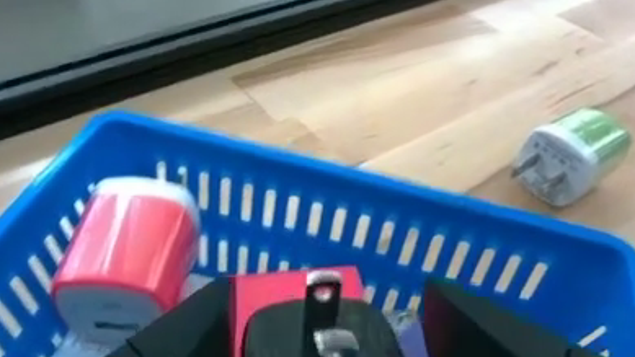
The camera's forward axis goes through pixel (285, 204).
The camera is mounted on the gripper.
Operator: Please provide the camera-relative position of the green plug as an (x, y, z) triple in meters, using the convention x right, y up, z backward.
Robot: (0.112, 0.020, -0.208)
